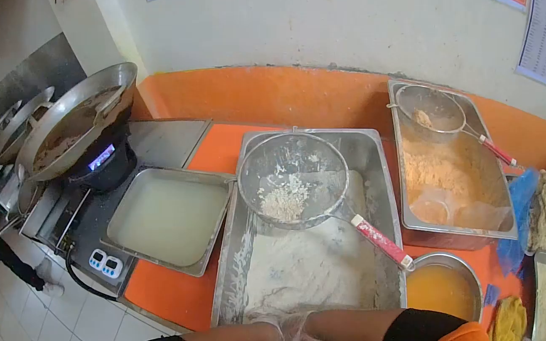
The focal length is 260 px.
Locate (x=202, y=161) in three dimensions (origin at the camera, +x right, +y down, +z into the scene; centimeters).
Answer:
(-22.8, -2.9, 81.1)

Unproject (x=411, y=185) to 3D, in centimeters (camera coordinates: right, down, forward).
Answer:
(39.1, 3.6, 65.1)

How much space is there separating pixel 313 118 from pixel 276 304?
754 mm

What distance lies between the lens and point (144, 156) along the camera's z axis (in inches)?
34.89

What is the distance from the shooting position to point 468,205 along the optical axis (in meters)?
0.566

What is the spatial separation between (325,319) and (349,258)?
0.209 meters

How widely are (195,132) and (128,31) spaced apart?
1.775 ft

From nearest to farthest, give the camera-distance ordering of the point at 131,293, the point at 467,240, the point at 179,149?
the point at 467,240 → the point at 131,293 → the point at 179,149

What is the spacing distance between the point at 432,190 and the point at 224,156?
62.0cm

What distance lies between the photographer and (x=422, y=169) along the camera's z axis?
2.166ft

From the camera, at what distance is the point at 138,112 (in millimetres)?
1069

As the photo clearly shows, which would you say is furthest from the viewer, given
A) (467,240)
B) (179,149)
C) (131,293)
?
(179,149)

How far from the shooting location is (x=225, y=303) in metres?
0.405

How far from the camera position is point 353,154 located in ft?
2.141

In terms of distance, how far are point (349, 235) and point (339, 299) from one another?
0.520 feet

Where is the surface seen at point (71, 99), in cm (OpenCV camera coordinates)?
(-80.0, -30.0, 77.1)

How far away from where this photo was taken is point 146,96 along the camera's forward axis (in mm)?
1129

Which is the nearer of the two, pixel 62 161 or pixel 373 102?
pixel 62 161

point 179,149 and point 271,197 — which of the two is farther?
point 179,149

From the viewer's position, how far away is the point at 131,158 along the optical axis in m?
0.864

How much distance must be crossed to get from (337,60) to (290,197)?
520 millimetres

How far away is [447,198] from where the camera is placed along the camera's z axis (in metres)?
0.545

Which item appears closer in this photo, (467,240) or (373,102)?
(467,240)
